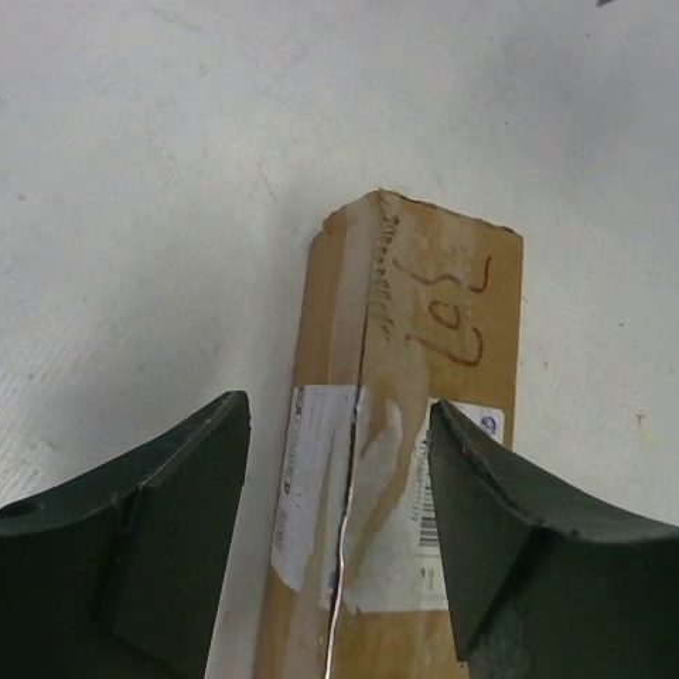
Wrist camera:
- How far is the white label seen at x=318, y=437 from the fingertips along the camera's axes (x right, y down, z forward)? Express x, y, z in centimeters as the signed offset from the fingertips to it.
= (-0.9, 1.7, 6.0)
